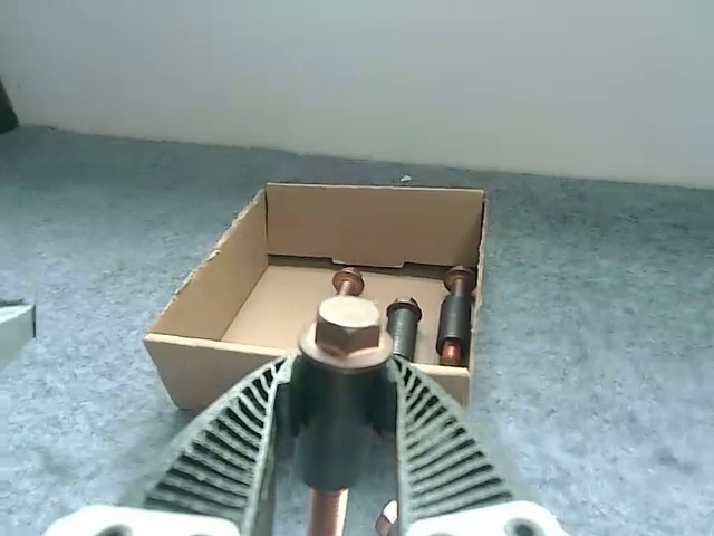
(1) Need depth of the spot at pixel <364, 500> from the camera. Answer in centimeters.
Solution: 21.9 cm or so.
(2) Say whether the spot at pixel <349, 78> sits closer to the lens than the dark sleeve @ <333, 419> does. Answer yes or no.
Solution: No
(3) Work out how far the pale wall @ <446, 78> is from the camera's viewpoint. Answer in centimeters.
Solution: 42.8 cm.
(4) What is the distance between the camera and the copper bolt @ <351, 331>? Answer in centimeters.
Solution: That's 10.8 cm.
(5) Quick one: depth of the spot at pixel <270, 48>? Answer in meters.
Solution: Estimated at 0.472 m.
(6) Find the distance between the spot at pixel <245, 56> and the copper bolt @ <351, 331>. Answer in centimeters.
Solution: roughly 45.1 cm
